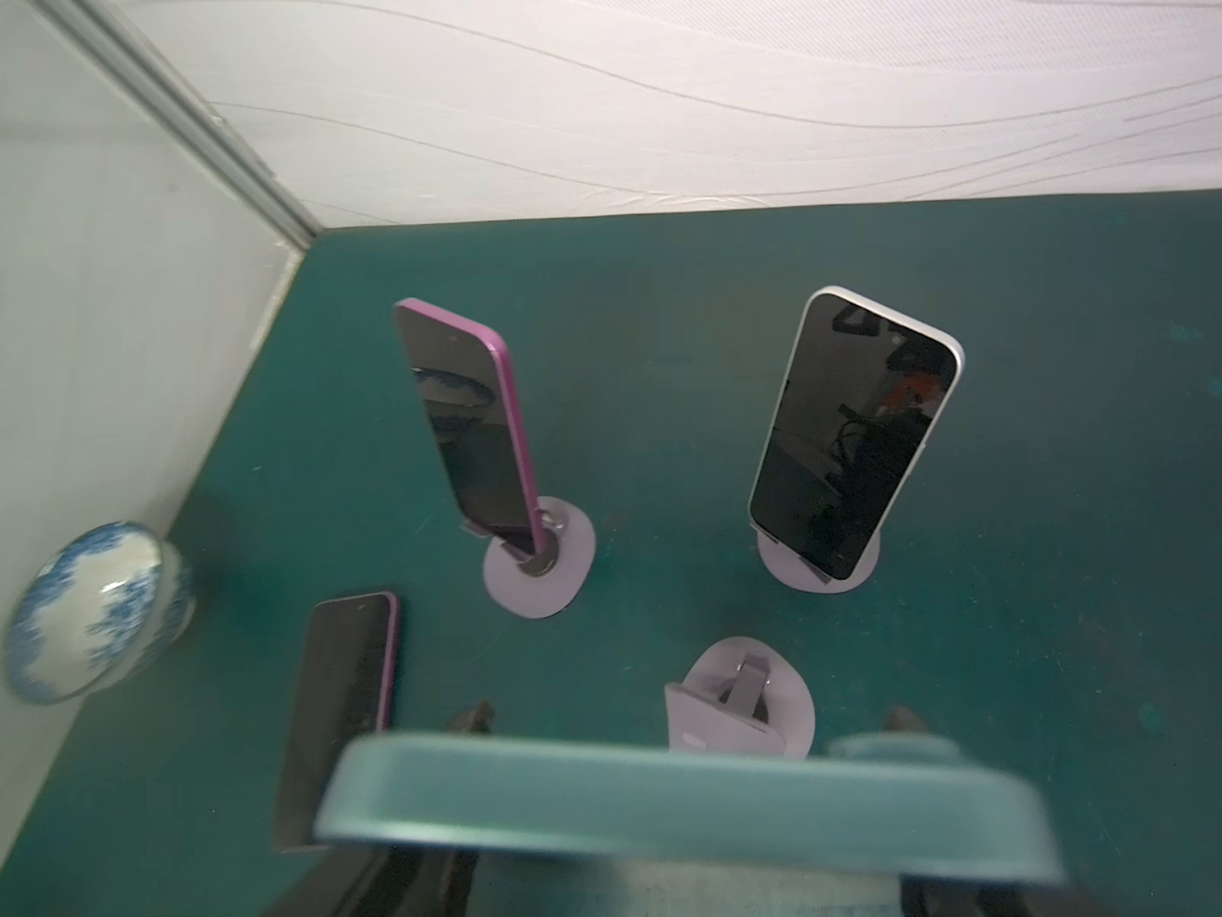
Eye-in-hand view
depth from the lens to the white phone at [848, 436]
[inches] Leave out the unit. 9.8
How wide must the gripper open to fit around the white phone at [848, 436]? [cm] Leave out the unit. 6.8
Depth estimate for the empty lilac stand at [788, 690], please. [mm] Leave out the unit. 326
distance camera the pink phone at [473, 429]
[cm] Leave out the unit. 26.6
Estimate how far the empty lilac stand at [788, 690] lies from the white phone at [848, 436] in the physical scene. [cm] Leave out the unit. 16.8
